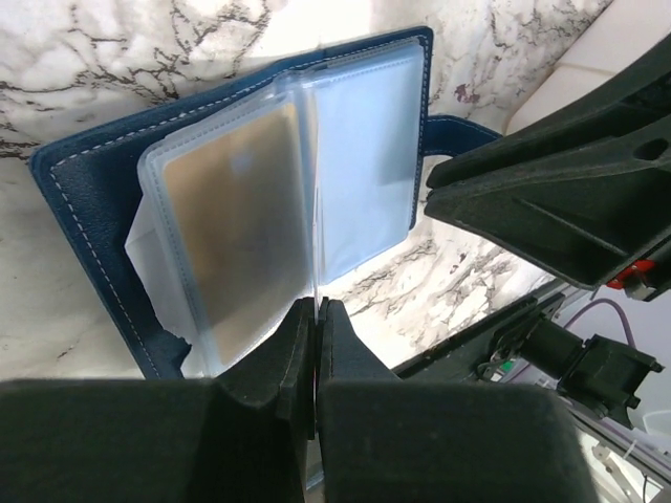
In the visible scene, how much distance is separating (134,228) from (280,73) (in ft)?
0.22

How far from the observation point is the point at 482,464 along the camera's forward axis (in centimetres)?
3.0

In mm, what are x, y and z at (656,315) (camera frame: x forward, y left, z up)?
(692, -542, -101)

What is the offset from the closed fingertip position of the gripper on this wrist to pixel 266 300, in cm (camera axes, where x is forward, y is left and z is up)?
(1.3, 2.2, 0.2)

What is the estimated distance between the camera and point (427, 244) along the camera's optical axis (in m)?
0.27

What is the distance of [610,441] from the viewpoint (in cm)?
75.1

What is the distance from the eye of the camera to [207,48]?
0.12 m

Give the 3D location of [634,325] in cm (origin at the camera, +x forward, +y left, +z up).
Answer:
(72.0, -52.4, -12.2)

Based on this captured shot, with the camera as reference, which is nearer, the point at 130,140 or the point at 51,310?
the point at 130,140

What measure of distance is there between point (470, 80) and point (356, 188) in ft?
0.31

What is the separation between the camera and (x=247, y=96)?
126 mm

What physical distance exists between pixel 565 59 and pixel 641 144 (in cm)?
16.1

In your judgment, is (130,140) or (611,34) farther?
(611,34)

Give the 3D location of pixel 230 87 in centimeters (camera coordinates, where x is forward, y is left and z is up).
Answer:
(12.2, 3.3, 5.1)

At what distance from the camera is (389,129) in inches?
6.79

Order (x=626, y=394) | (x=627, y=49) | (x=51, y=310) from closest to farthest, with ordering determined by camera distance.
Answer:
(x=51, y=310)
(x=627, y=49)
(x=626, y=394)

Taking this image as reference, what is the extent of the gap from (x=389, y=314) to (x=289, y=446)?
0.21 meters

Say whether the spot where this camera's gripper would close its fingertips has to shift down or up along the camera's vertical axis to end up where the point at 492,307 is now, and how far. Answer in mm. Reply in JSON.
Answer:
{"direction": "down", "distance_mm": 33}

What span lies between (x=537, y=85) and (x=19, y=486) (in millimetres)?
305

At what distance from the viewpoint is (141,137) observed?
0.11 m

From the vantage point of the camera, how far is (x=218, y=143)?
115 millimetres

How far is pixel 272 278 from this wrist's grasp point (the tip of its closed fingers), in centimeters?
2.4

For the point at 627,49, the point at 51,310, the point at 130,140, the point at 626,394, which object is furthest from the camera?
the point at 626,394

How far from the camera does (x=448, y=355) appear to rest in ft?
1.35

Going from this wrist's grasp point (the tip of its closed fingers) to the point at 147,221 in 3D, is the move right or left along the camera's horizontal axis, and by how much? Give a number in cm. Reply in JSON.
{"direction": "left", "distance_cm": 4.5}

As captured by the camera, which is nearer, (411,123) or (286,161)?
(286,161)
